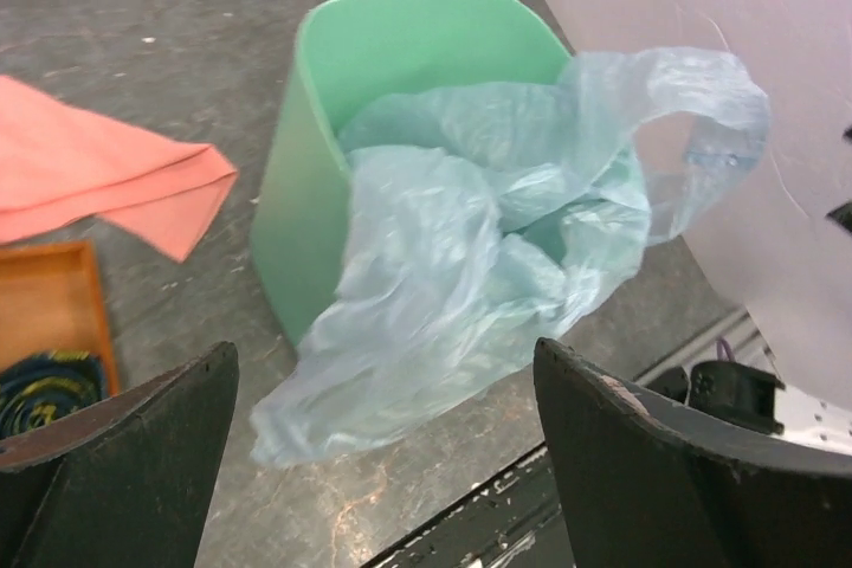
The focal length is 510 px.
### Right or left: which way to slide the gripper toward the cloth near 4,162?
Left

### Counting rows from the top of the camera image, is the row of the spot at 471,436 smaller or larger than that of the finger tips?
Larger

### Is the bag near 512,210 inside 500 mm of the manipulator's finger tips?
Yes

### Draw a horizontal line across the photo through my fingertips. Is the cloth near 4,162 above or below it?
Above

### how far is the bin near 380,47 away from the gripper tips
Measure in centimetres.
About 26.4 cm

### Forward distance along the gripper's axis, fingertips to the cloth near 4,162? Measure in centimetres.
About 26.5 cm

